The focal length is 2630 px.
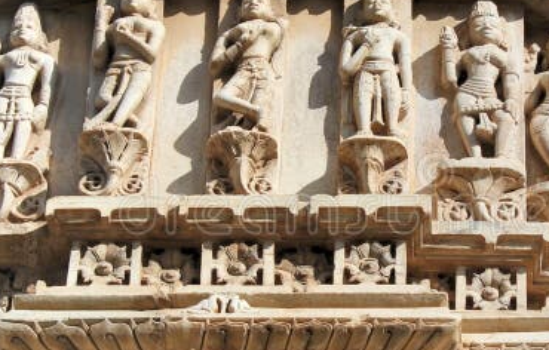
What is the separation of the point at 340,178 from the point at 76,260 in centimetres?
134

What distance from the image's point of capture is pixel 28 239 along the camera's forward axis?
12353mm

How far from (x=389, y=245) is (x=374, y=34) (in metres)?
1.34

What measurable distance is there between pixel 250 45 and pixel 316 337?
1.95 meters

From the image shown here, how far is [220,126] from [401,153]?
88cm

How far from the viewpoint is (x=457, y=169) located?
41.0 feet

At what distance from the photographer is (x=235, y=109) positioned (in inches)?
498

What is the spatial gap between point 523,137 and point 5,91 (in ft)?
8.40

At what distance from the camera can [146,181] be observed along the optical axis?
12.5 metres

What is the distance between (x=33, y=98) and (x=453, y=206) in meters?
2.19

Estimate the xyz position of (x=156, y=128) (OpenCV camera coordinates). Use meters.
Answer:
(-0.57, -0.23, 12.81)

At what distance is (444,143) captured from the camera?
1274cm

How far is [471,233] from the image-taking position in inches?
476

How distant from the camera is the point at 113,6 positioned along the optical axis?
43.5 ft

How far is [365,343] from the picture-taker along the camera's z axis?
456 inches

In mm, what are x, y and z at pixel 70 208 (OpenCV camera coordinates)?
(-940, 154, 12129)

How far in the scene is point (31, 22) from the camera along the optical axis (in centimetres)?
1328

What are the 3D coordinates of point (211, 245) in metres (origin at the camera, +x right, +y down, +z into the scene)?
(-0.29, 0.32, 12.10)
